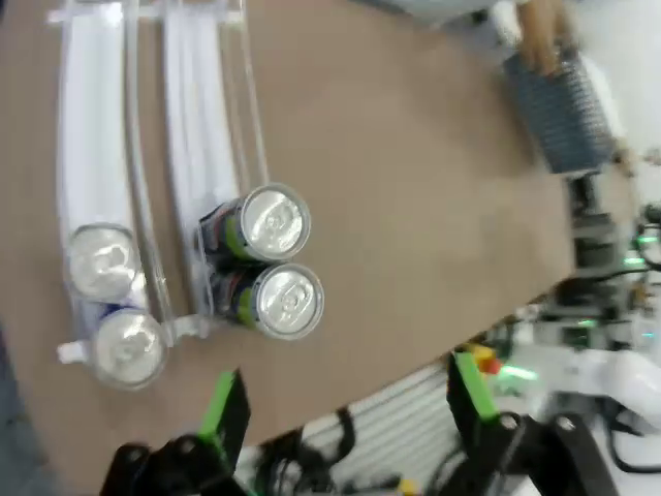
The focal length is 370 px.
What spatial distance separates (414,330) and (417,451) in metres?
0.366

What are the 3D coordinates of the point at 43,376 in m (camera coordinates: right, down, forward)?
(-0.283, 0.105, 0.269)

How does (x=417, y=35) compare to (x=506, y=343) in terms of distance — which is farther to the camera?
(x=506, y=343)

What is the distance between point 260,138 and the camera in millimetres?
413

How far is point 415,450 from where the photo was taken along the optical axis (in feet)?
2.395

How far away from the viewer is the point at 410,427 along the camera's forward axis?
721 mm

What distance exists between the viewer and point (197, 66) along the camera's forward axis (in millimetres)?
364

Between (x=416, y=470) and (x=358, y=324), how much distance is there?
47.4 centimetres

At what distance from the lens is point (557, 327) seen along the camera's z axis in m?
2.688

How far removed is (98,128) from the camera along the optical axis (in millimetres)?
303

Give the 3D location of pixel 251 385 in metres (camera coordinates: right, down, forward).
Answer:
(-0.096, 0.132, 0.394)

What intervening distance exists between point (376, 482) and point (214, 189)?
63.0cm

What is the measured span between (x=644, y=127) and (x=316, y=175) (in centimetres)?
397.4

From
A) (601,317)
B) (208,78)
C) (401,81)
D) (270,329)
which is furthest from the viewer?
(601,317)

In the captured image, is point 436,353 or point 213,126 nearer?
point 213,126

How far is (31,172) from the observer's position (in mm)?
266

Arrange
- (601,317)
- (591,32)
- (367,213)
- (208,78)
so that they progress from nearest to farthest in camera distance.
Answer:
1. (208,78)
2. (367,213)
3. (601,317)
4. (591,32)

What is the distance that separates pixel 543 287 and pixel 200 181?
78.5cm

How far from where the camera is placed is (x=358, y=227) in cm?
48.9

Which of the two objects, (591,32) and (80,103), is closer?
(80,103)

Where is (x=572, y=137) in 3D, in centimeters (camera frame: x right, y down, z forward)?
(52.7, -29.0, 68.8)

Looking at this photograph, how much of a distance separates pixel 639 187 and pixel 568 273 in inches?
115.11

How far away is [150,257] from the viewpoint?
33.7cm
